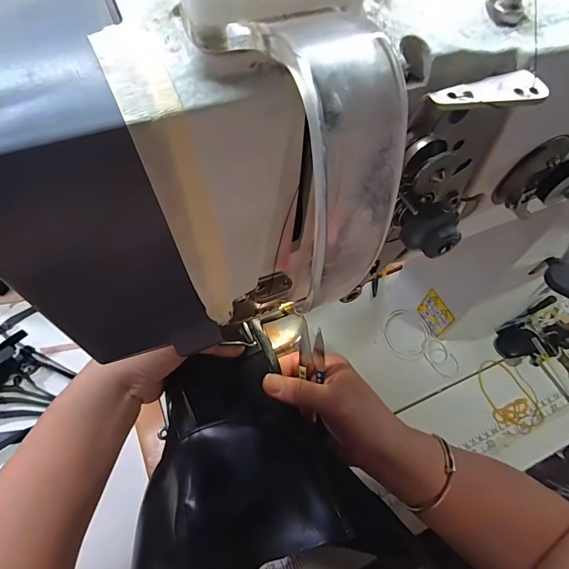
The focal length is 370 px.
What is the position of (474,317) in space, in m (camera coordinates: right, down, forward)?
(0.266, 0.047, 0.520)

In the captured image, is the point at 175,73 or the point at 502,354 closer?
the point at 175,73

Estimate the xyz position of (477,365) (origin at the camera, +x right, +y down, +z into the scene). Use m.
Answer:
(0.255, 0.107, 0.490)

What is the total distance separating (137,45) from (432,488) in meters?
0.334

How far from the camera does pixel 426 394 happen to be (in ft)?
1.584

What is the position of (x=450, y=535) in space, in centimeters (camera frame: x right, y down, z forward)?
(14.4, 21.9, 32.4)

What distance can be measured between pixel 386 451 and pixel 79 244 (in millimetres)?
251

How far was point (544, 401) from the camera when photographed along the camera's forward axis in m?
0.461

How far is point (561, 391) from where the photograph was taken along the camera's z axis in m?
0.466

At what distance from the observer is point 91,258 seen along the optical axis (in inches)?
5.41

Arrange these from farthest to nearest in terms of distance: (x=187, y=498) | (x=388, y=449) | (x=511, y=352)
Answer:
(x=511, y=352)
(x=388, y=449)
(x=187, y=498)

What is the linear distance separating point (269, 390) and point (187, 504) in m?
0.091

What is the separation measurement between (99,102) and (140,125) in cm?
1.1

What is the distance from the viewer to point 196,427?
27.1 centimetres

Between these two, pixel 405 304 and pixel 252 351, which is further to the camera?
pixel 405 304

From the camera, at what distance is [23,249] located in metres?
0.114

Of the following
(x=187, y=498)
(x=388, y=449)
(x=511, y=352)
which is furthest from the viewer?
(x=511, y=352)

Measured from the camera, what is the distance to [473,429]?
444 millimetres

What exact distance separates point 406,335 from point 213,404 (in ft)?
1.061

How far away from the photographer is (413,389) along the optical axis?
1.614ft

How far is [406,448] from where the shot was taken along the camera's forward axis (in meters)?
0.285

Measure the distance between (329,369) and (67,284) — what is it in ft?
0.713

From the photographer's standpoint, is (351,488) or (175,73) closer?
(175,73)
